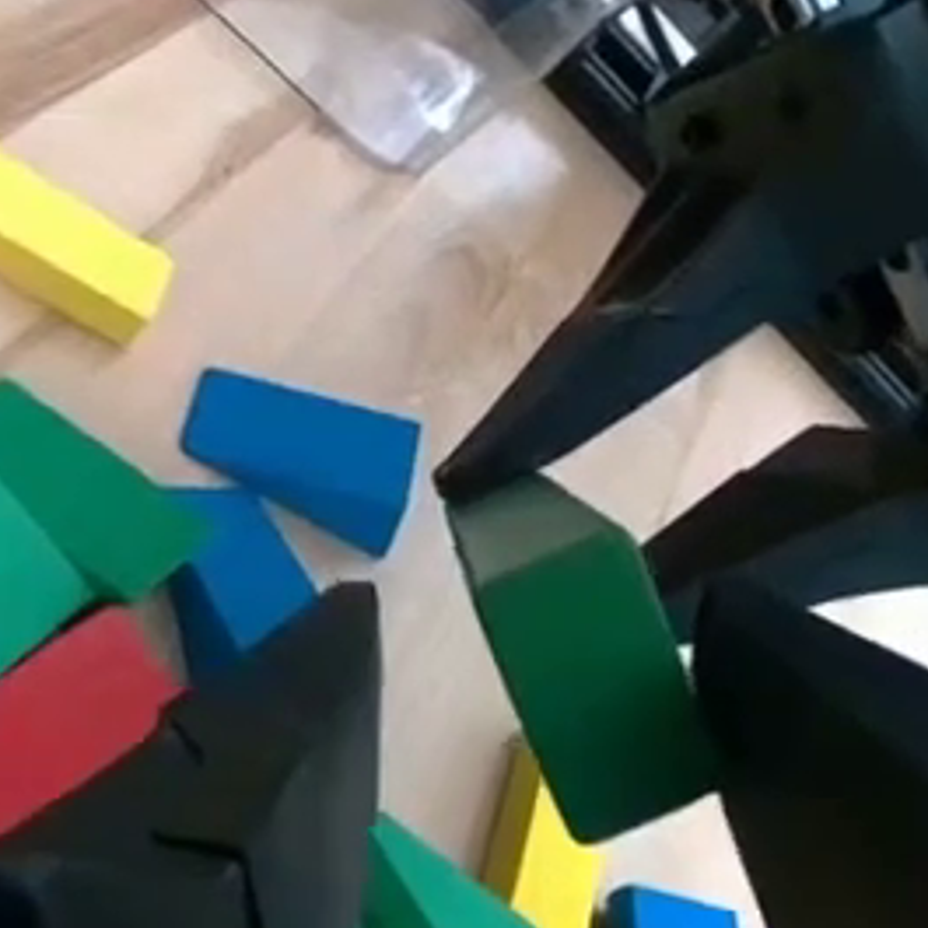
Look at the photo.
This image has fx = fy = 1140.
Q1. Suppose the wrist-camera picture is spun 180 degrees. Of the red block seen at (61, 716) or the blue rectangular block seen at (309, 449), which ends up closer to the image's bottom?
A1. The blue rectangular block.

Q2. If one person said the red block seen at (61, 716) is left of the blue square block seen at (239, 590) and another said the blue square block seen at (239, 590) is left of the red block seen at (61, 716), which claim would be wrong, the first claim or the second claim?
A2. The second claim.

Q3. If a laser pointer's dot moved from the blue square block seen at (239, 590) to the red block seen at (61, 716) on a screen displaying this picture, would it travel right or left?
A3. Left.

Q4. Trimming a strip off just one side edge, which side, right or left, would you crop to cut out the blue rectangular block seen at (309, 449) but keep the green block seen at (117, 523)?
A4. Right.

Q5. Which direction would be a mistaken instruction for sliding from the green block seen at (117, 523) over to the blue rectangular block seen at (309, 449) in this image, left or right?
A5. Left.

